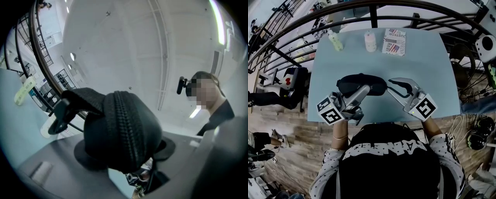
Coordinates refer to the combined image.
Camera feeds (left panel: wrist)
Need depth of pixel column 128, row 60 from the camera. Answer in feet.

~8.1ft

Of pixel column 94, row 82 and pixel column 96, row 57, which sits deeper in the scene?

Pixel column 94, row 82

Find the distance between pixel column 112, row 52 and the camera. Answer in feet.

~8.2ft

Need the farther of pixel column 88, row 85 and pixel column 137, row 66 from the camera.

Pixel column 88, row 85

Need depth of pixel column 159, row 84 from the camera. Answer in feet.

~8.1ft

